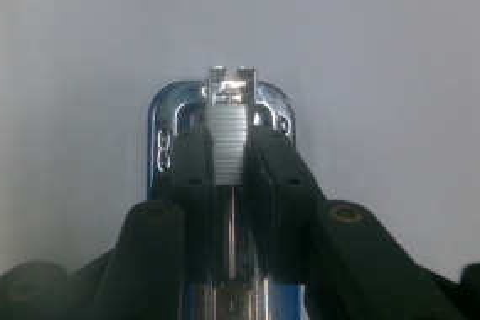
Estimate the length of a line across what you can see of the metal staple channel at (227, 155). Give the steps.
Actual span ≈ 2.2 cm
Endpoints: (227, 105), (227, 184)
Apparent span = 184 - 105 = 79 px
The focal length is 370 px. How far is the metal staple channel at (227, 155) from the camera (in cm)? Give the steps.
Depth = focal length × actual span / apparent span = 370 × 2.2 / 79 = 10.3 cm
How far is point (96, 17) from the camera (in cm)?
15.9
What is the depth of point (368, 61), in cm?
15.8
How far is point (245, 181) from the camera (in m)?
0.09
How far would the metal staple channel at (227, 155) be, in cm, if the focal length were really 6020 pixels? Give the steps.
Depth = focal length × actual span / apparent span = 6020 × 2.2 / 79 = 167.6 cm
